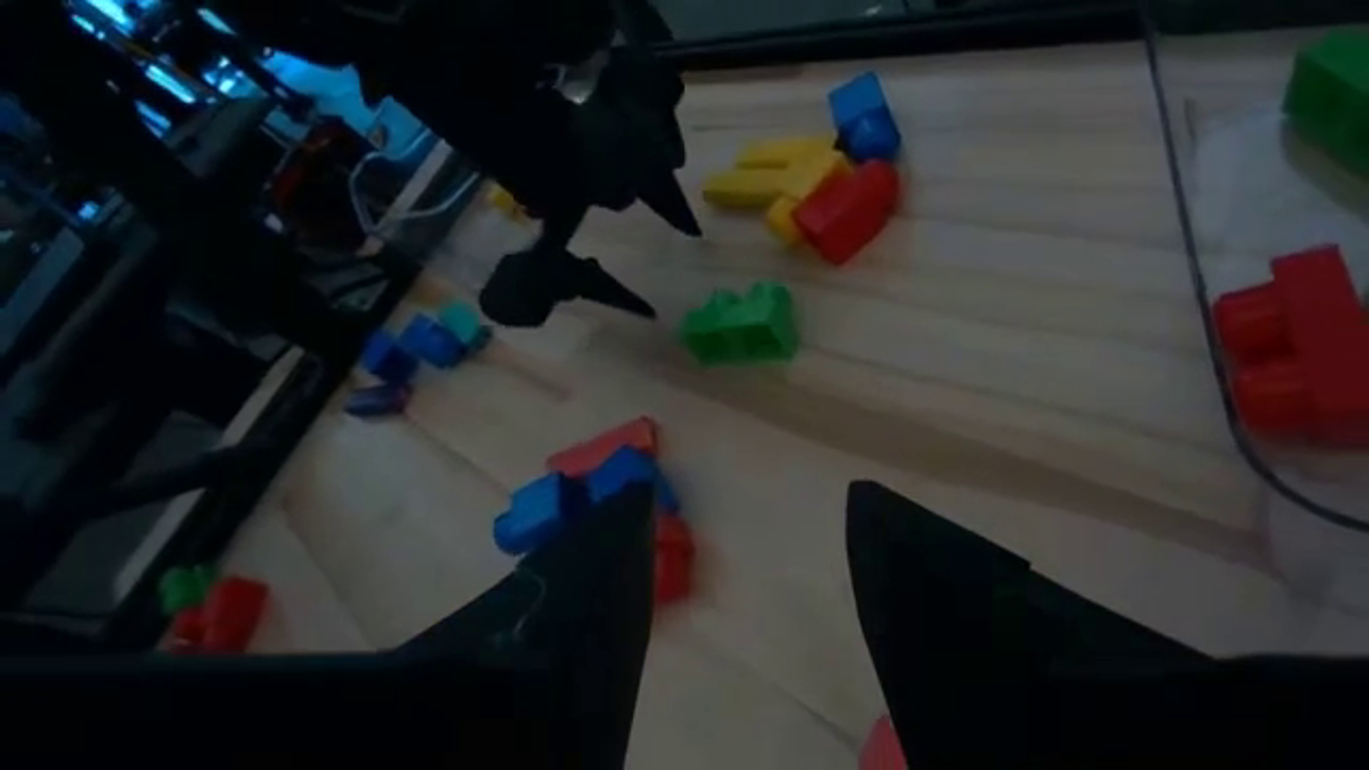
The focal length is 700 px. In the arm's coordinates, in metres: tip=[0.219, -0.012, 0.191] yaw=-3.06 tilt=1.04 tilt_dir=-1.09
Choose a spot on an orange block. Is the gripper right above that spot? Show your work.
Orange block: at (582, 458)
Where the gripper would land: (1033, 692)
Offset right in the picture ≈ -0.223 m
Offset up in the picture ≈ 0.151 m
Picture right, in the arm's axes = (cos(yaw), sin(yaw)) = (cos(-3.06), sin(-3.06)) = (-0.997, -0.082)
Picture up, in the arm's axes = (-sin(yaw), cos(yaw)) = (0.082, -0.997)
Move = offset right × picture right + offset up × picture up = -0.223 × (-0.997, -0.082) + 0.151 × (0.082, -0.997) = (0.235, -0.132) m
New position = tip + move = (0.219, -0.012) + (0.235, -0.132) = (0.454, -0.144) m
Length of the move = √(0.235² + (-0.132)²) = 0.270 m
Lined up (within 0.02 m)? 0.270 ≥ 0.02, so no
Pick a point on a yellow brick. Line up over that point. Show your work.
Yellow brick: at (743, 189)
Where the gripper would land: (1033, 692)
Offset right in the picture ≈ -0.104 m
Offset up in the picture ≈ 0.323 m
Picture right, in the arm's axes = (cos(yaw), sin(yaw)) = (cos(-3.06), sin(-3.06)) = (-0.997, -0.082)
Picture up, in the arm's axes = (-sin(yaw), cos(yaw)) = (0.082, -0.997)
Move = offset right × picture right + offset up × picture up = -0.104 × (-0.997, -0.082) + 0.323 × (0.082, -0.997) = (0.130, -0.314) m
New position = tip + move = (0.219, -0.012) + (0.130, -0.314) = (0.349, -0.326) m
Length of the move = √(0.130² + (-0.314)²) = 0.340 m
Lined up before moving (within 0.02 m)? 0.340 ≥ 0.02, so no
